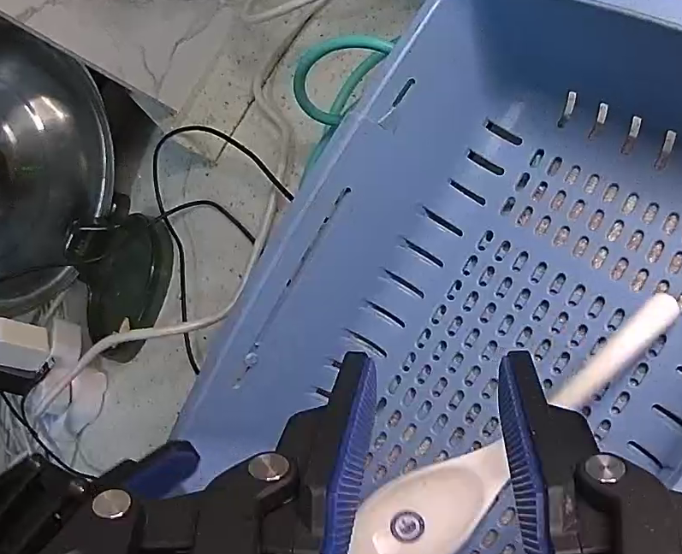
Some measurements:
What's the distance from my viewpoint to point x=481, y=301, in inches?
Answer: Approximately 9.2 in.
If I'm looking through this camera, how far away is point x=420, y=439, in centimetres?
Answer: Its depth is about 23.7 cm.
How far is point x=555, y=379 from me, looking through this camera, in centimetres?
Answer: 20.3 cm or so.
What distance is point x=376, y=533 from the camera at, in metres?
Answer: About 0.207 m from the camera.
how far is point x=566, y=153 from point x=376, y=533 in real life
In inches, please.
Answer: They're about 7.5 in apart.
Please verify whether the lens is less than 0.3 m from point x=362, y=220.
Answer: yep
